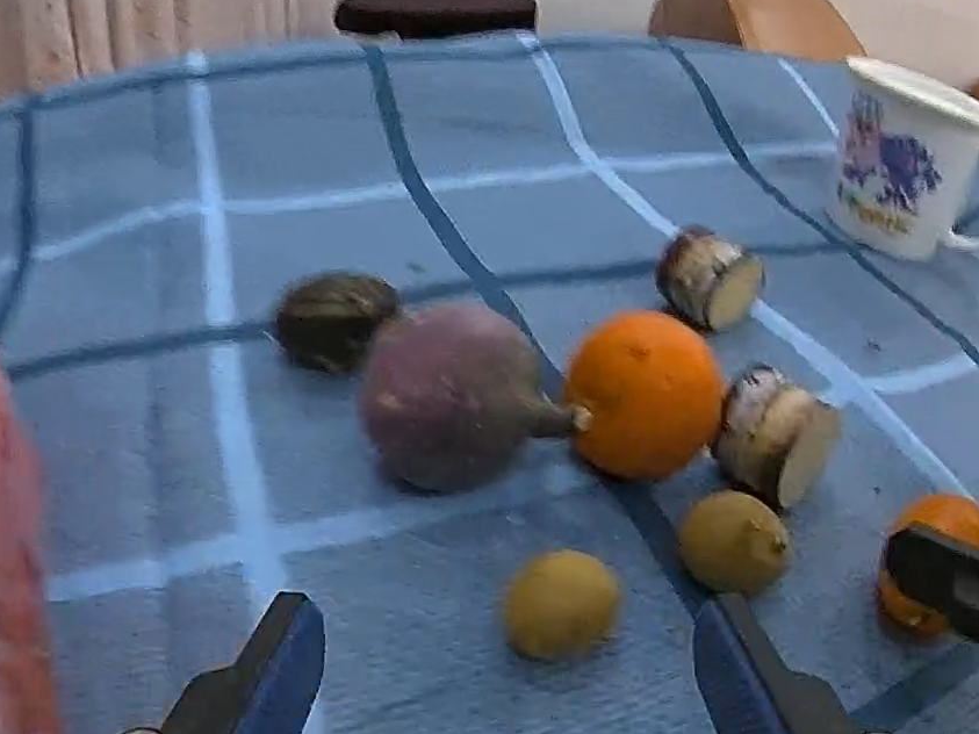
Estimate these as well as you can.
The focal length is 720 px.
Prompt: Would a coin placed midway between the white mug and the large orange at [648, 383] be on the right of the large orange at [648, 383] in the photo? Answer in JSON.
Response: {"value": "yes"}

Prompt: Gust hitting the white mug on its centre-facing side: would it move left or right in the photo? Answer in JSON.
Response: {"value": "right"}

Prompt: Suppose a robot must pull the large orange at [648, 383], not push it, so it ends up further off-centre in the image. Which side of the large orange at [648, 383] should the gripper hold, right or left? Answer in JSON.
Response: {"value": "right"}

